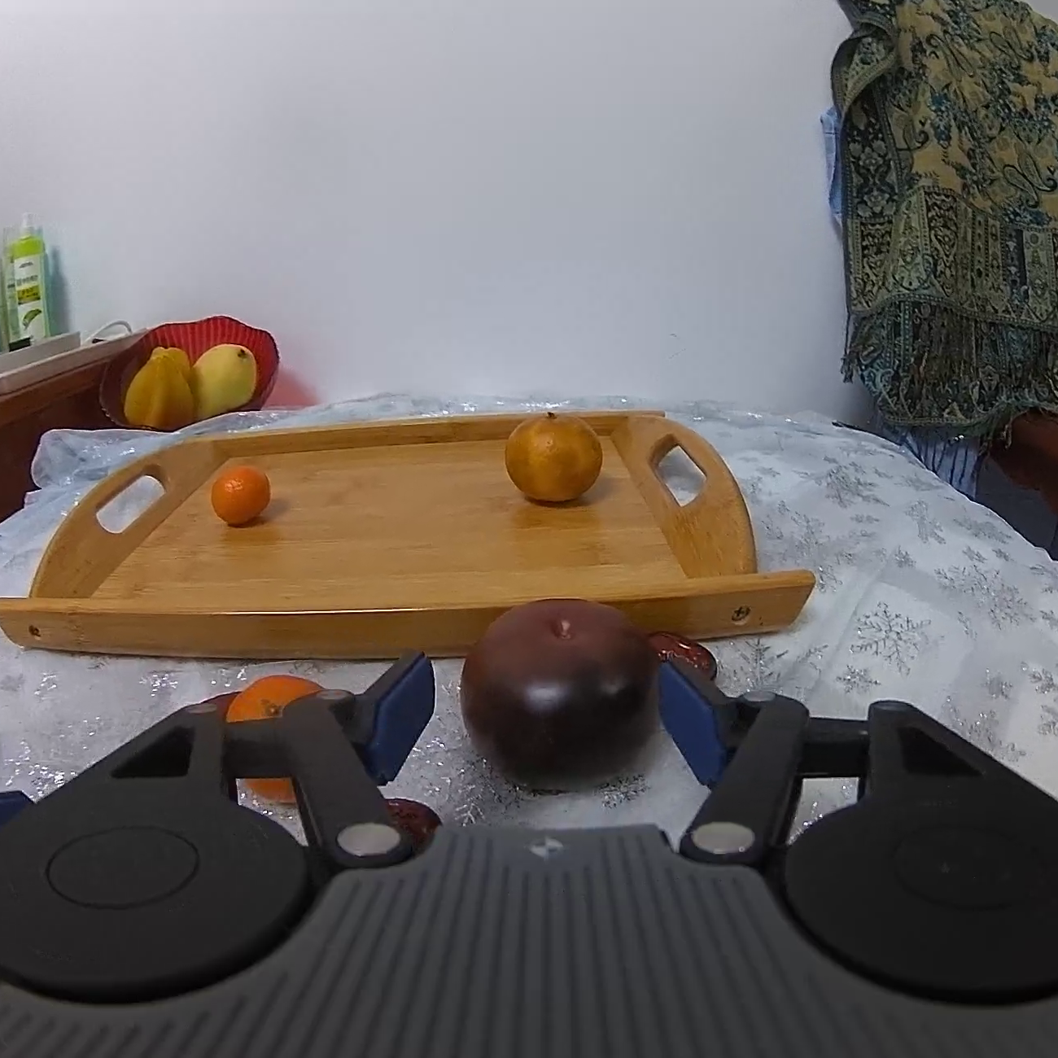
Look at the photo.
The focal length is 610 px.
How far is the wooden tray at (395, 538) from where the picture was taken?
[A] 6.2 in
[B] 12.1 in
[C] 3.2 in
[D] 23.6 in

B

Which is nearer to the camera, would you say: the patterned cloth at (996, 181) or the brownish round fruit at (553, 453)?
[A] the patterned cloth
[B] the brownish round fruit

B

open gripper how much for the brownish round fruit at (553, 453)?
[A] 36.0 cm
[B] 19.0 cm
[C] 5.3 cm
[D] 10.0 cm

C

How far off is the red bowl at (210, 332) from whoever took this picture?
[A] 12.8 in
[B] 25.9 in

B

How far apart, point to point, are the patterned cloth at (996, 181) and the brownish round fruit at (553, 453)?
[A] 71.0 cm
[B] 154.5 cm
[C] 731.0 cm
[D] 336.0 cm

A

